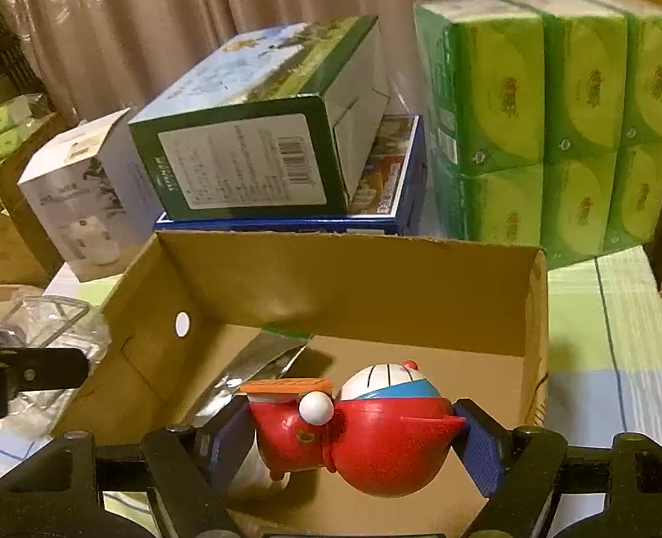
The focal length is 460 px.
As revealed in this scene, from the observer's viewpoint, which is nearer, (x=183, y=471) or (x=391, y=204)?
(x=183, y=471)

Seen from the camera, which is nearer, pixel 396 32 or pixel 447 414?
pixel 447 414

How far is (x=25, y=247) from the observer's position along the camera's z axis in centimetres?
106.6

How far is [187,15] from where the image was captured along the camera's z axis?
1.326 m

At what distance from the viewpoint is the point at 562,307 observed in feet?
1.351

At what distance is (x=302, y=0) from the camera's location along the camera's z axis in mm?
1206

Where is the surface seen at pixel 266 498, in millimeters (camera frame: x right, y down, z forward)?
(-52, 177, 329)

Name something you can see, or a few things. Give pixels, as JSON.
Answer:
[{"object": "silvery foil packet", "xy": [249, 370]}]

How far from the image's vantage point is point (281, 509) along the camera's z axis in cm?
32.4

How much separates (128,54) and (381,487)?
67.98 inches

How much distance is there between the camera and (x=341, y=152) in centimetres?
39.7

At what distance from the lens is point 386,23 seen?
1.223 meters

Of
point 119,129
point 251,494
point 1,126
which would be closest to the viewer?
point 251,494

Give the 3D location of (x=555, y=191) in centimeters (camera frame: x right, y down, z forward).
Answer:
(20.4, -7.4, 38.8)

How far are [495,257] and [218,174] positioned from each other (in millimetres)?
261

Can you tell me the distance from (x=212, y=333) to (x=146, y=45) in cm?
136.0

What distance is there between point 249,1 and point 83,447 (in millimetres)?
1426

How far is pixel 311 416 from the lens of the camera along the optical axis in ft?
0.385
